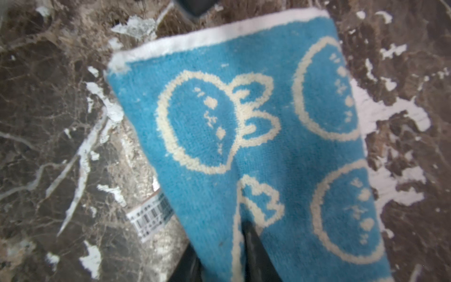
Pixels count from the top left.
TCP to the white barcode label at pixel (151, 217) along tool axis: 6 mm
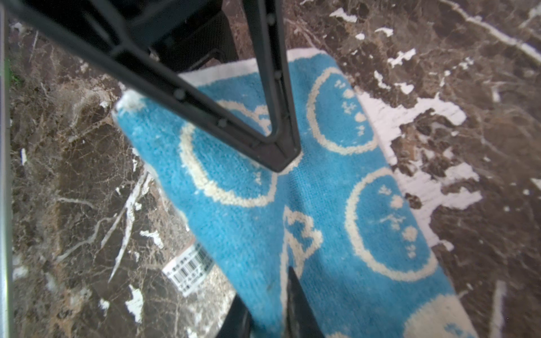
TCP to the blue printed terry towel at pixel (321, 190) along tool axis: 27 mm
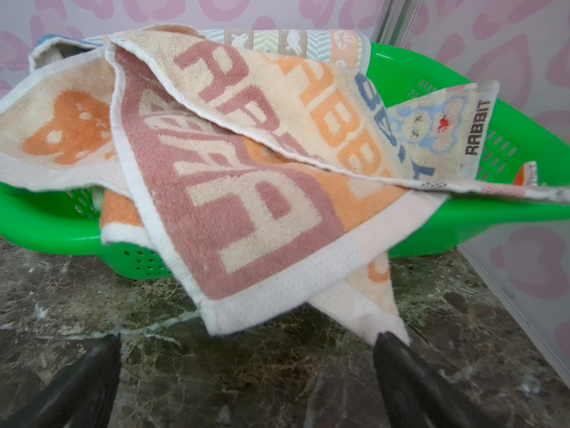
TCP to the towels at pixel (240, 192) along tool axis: 30 mm
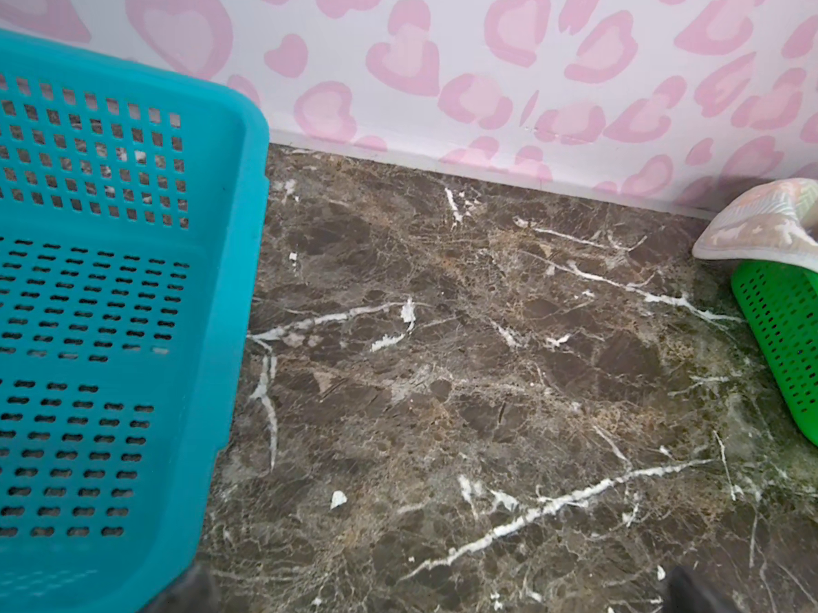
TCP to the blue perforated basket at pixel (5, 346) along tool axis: 171 mm
